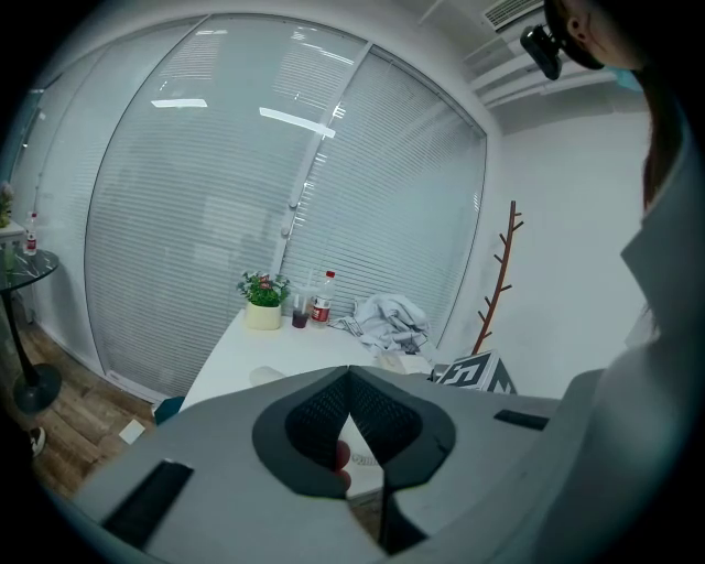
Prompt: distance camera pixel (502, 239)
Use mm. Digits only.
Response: 801

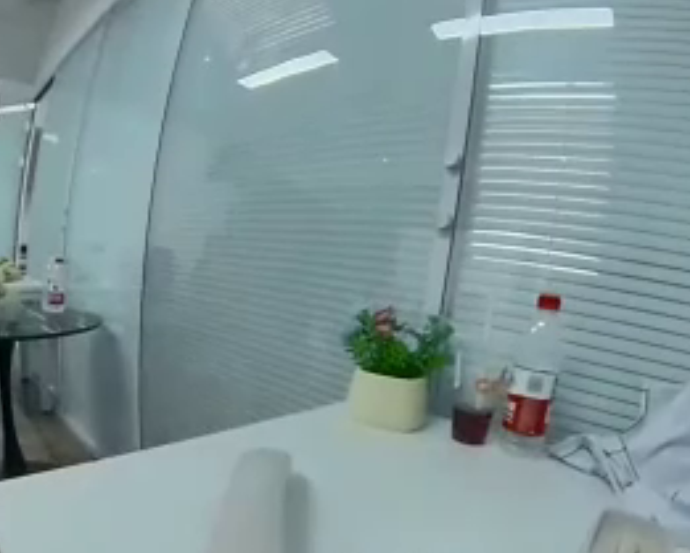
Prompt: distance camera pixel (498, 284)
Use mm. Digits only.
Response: 622

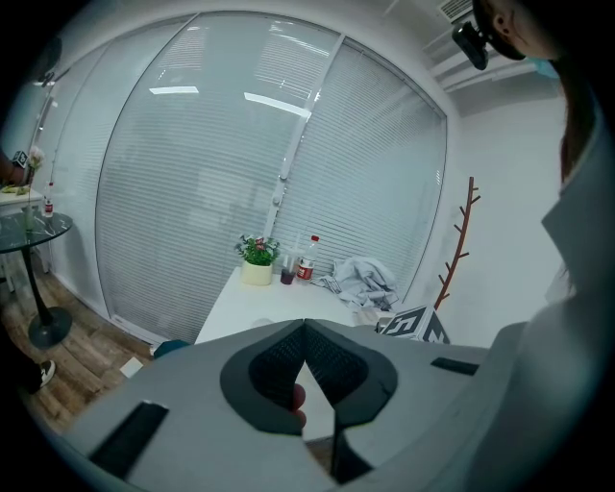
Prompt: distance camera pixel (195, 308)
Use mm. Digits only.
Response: 629

